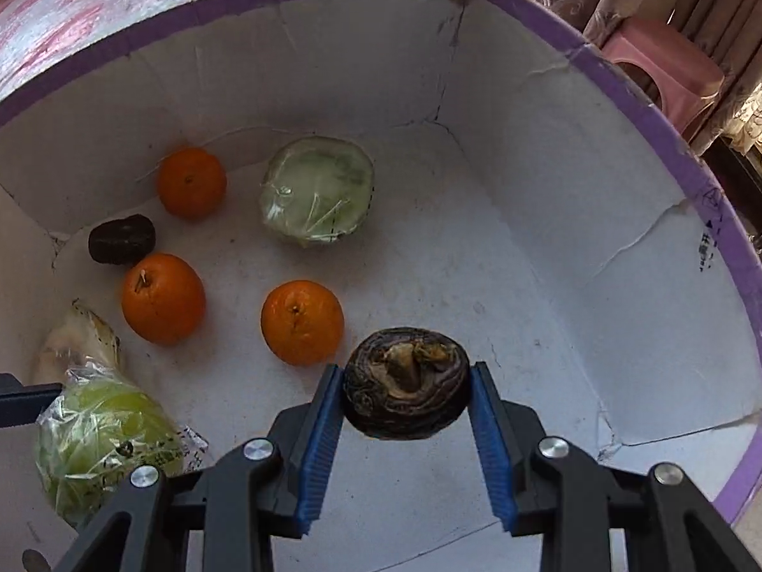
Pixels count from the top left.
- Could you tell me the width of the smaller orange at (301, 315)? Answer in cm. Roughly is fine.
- About 4 centimeters.
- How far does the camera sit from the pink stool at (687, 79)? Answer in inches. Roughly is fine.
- About 24 inches.
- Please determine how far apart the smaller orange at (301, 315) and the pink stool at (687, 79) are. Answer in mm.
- About 921 millimeters.
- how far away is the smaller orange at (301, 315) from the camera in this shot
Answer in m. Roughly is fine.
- About 0.15 meters.
